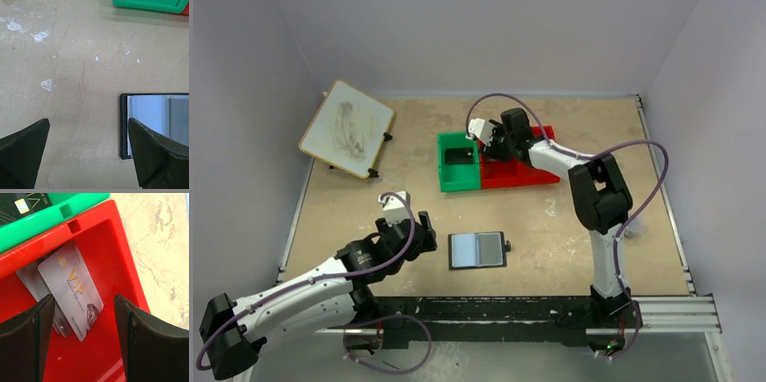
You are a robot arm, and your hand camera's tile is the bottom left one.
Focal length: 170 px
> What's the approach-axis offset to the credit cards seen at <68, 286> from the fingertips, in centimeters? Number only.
1.4
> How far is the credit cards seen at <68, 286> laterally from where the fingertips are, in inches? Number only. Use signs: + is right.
-0.6
